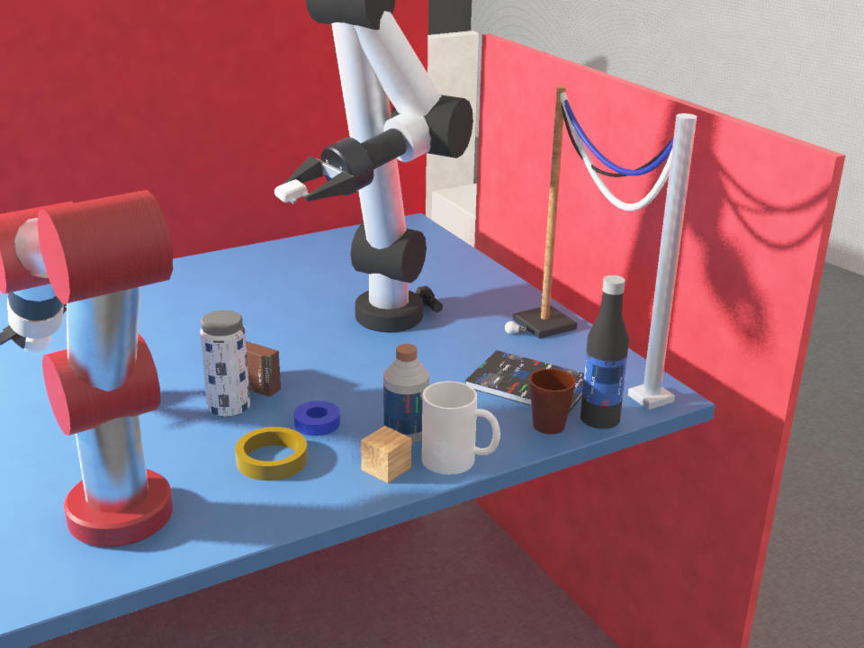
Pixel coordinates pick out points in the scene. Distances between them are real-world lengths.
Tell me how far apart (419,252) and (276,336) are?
0.943ft

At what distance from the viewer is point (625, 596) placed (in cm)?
225.6

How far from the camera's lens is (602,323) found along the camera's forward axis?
1505mm

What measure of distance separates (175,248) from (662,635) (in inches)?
50.00

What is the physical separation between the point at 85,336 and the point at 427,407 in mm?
472

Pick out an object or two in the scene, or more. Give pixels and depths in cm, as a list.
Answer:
- mug [453,427]: 142.1 cm
- bolt [429,298]: 190.8 cm

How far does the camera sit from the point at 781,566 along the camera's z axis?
2569mm

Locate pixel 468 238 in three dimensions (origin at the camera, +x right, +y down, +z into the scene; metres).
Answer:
(0.096, -0.223, 2.756)

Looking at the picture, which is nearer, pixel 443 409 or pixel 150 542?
pixel 150 542

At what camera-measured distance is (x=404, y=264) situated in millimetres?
1782

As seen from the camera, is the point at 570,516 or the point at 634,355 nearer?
the point at 634,355

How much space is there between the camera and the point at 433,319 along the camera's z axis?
1887 millimetres

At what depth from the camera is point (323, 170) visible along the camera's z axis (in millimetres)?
1570

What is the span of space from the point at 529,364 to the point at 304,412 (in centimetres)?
38.8

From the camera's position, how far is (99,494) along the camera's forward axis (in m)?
1.298

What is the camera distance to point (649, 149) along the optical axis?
6.179 feet

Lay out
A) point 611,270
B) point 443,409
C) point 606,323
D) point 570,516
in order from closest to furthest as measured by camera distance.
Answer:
1. point 443,409
2. point 606,323
3. point 611,270
4. point 570,516

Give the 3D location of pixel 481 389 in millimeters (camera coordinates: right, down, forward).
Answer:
(78, 103, 1659)
